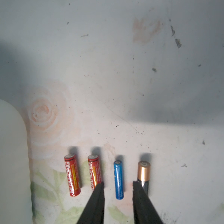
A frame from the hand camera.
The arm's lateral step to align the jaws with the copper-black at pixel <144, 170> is 3.3 cm right.
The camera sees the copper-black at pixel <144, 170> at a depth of 14.1 cm.
